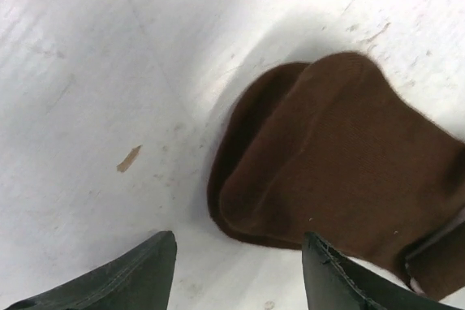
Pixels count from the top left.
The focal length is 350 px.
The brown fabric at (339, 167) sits 57 millimetres from the gripper's fingertips.
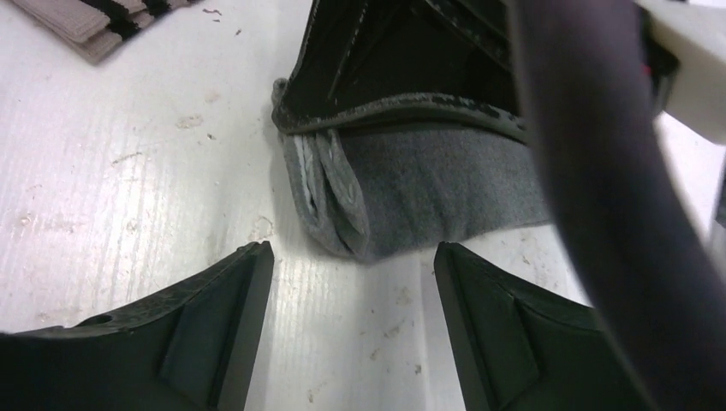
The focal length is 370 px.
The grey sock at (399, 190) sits 47 millimetres from the gripper's fingertips.
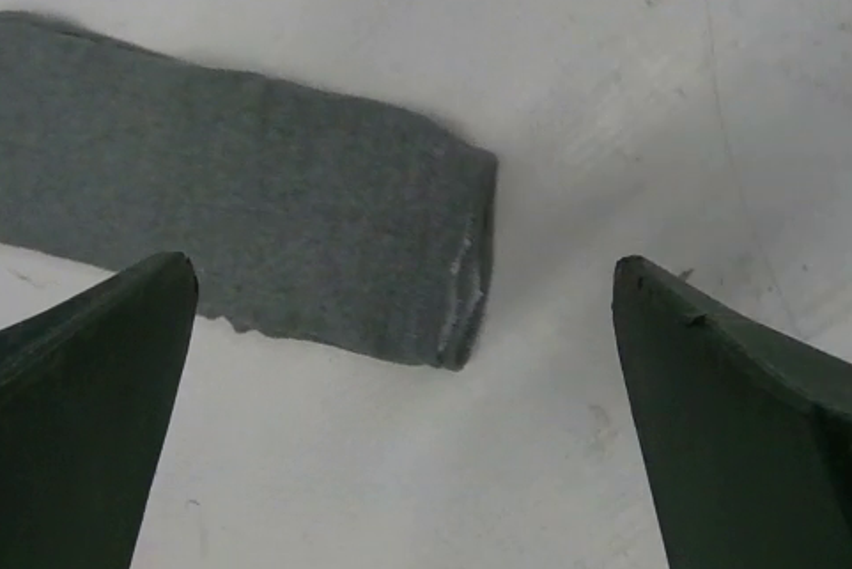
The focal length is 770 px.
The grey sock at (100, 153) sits 194 millimetres from the gripper's fingertips.
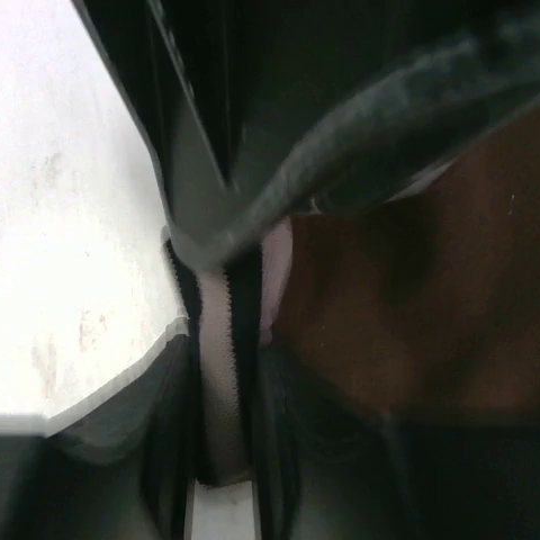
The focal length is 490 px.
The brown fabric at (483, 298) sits 83 millimetres from the gripper's fingertips.
